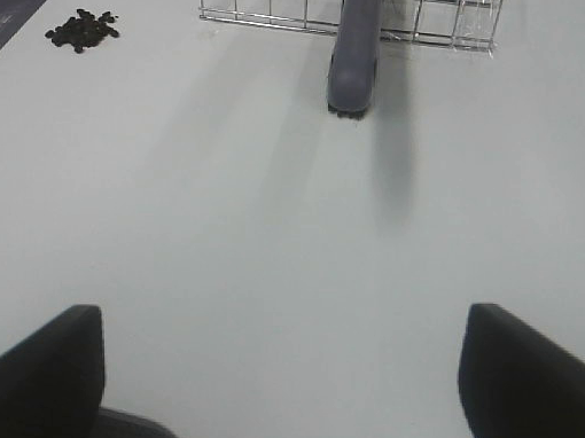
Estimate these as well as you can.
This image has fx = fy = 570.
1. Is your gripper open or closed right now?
Your gripper is open, with its two fingers wide apart.
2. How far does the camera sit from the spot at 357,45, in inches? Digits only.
17.8
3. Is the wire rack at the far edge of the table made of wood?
No, it looks like metal.
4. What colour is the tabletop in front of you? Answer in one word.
White
